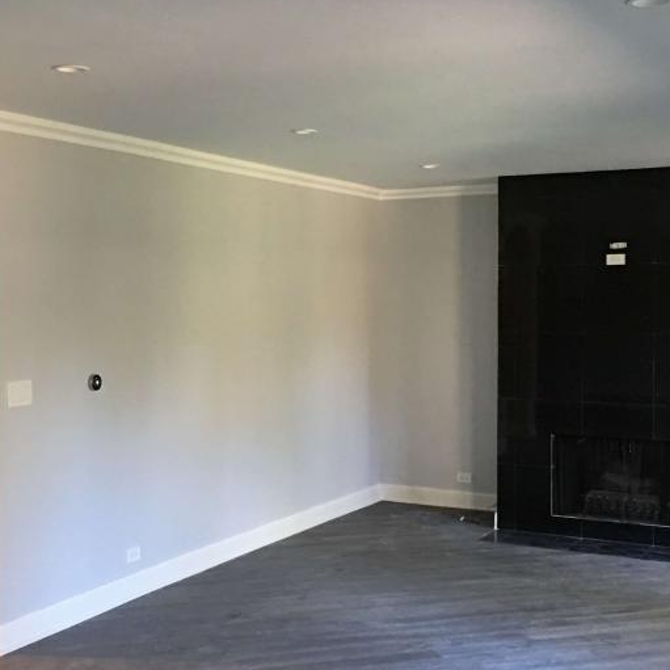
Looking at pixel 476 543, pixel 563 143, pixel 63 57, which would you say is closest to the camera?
pixel 63 57

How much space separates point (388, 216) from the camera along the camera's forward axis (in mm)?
7959

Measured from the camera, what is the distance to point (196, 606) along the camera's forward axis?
527cm

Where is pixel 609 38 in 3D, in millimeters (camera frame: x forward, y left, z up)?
(3351, -912, 987)

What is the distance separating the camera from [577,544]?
22.1ft

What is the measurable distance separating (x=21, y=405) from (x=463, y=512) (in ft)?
13.3

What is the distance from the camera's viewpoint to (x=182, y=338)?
5.78 meters

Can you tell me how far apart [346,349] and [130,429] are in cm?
261

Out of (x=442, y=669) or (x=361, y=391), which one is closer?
(x=442, y=669)

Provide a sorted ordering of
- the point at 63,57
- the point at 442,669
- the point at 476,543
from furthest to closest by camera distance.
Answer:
the point at 476,543, the point at 442,669, the point at 63,57

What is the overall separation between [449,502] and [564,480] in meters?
1.14

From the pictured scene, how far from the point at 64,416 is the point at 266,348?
6.41 ft

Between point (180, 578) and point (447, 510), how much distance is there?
2.66m

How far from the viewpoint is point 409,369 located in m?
7.95

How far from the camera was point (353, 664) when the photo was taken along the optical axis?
448 cm

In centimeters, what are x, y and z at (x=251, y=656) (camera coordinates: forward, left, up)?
(455, 39, -149)

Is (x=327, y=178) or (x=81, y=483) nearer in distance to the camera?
(x=81, y=483)

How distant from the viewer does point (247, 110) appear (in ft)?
14.8

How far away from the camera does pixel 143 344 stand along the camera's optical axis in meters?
5.46

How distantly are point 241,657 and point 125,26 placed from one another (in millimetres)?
2857

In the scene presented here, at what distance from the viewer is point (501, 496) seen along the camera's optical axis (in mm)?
7143

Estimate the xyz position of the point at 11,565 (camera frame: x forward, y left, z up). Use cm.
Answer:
(460, 153, -109)

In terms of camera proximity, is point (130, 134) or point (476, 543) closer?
point (130, 134)
